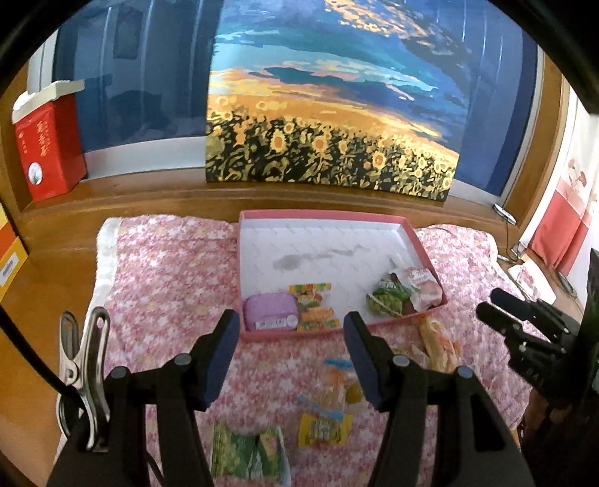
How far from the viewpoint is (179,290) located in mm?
253

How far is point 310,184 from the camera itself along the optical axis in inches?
13.69

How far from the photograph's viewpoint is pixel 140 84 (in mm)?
266

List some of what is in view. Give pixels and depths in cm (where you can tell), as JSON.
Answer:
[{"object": "shallow pink cardboard tray", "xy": [349, 240], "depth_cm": 35.0}, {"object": "wooden ledge", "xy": [150, 191], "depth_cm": 28.8}, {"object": "purple packet", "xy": [270, 311], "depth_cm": 24.1}, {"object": "silver metal clip", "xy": [88, 375]}, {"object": "pink floral quilt", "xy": [169, 270], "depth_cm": 27.2}]

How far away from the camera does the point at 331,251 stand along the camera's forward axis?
0.329 m

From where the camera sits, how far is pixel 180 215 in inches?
11.85

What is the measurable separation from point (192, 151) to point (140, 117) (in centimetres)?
13.8

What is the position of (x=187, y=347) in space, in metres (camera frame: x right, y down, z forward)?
(-0.103, 0.094, 0.202)

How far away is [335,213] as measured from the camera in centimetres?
34.3

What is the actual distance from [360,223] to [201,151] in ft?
1.012

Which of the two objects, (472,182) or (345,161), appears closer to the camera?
(345,161)

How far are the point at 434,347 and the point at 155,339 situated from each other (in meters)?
0.311

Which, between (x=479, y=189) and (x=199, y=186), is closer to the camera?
(x=199, y=186)

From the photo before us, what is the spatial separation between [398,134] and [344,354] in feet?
1.155

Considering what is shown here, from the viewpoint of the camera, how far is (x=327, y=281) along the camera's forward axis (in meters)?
0.298

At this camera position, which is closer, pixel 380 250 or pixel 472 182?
pixel 380 250

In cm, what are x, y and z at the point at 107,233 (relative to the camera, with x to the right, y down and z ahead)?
(-24.8, -2.9, 23.8)

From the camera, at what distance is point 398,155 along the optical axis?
1.129 feet
